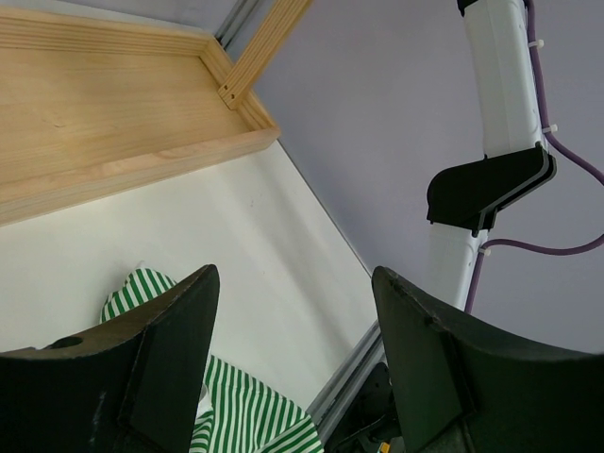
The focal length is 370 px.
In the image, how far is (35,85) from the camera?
1.475ft

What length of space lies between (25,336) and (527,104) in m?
0.542

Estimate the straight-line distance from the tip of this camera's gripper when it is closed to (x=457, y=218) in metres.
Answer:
0.335

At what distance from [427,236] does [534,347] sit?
0.701 m

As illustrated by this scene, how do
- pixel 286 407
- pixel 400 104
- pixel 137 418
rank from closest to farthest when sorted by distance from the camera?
pixel 137 418 → pixel 286 407 → pixel 400 104

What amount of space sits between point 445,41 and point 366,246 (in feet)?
1.384

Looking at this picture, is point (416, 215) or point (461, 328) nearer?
point (461, 328)

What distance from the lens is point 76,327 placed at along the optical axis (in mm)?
358

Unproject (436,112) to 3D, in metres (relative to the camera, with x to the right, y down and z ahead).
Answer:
(0.240, -0.212, 0.661)

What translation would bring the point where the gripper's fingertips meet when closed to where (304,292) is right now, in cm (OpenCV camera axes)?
(0.3, 8.1, 44.9)

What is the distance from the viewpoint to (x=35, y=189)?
1.134 feet

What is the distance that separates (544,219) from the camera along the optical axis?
63.1cm

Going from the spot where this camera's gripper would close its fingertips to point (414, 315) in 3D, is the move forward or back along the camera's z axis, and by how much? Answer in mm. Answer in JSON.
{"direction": "back", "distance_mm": 50}

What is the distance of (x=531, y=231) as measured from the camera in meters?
0.647

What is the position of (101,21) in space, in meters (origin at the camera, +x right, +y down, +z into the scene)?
(-0.286, -0.295, 0.514)

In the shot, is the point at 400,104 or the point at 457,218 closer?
the point at 457,218

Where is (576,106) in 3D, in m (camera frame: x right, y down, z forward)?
(0.422, -0.191, 0.562)

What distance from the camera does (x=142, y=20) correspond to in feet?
2.157

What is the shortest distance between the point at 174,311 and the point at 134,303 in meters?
0.316

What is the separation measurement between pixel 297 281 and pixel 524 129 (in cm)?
37.5

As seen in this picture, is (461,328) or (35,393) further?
(461,328)

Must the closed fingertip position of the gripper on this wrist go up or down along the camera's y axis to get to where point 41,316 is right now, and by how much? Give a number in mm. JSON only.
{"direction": "down", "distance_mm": 63}

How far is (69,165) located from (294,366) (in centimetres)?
38.4

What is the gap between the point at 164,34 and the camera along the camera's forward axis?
605 millimetres

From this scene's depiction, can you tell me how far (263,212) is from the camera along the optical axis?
0.625 m

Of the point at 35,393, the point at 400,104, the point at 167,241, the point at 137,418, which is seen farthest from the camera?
the point at 400,104

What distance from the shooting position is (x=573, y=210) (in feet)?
1.990
